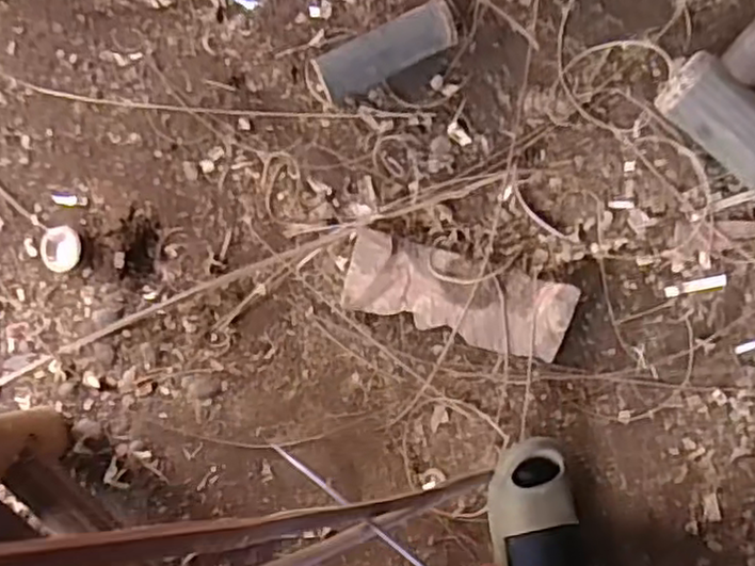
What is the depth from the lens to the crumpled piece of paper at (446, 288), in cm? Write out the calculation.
Edge pixels: (345, 267), (568, 328)
True size across the line of sight ≈ 30.4 cm
Apparent size = sqrt((568 - 345)^2 + (328 - 267)^2) = 231 px
Focal length ≈ 730 px
Distance from the camera = focal length * true size / apparent size = 730 * 30.4 / 231 = 96.1 cm
